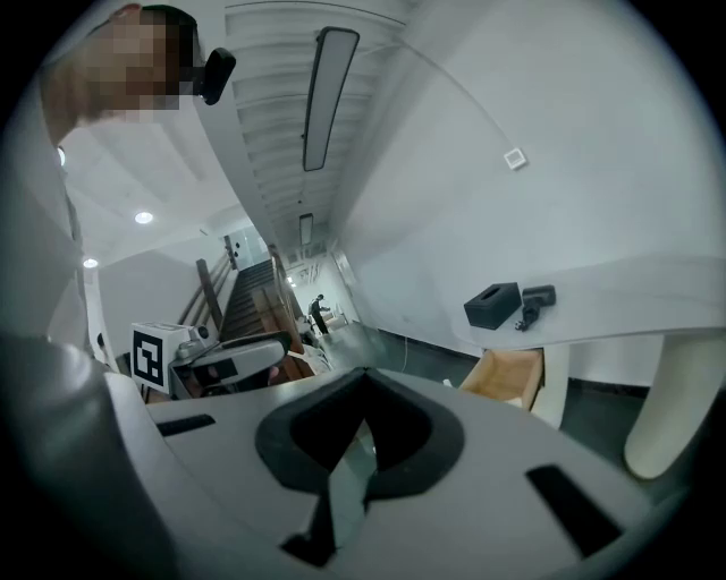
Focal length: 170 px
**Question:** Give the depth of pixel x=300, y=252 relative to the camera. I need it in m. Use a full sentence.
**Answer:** From where the picture was taken, pixel x=300, y=252 is about 4.46 metres away.

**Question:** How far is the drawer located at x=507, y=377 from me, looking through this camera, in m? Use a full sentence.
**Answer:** The camera is separated from the drawer located at x=507, y=377 by 0.51 metres.

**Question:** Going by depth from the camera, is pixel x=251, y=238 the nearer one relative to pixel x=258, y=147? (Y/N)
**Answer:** N

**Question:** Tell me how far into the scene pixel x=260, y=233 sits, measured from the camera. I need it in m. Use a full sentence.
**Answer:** From the lens, pixel x=260, y=233 is about 2.41 metres away.

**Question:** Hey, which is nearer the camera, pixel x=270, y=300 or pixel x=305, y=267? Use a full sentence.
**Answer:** Of pixel x=270, y=300 and pixel x=305, y=267, the camera is closer to pixel x=270, y=300.

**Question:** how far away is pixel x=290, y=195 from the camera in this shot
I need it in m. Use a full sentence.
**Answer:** From the look of it, pixel x=290, y=195 is 2.18 metres from the camera.

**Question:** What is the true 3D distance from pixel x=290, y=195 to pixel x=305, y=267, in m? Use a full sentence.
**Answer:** The Euclidean distance from pixel x=290, y=195 to pixel x=305, y=267 measures 2.95 metres.

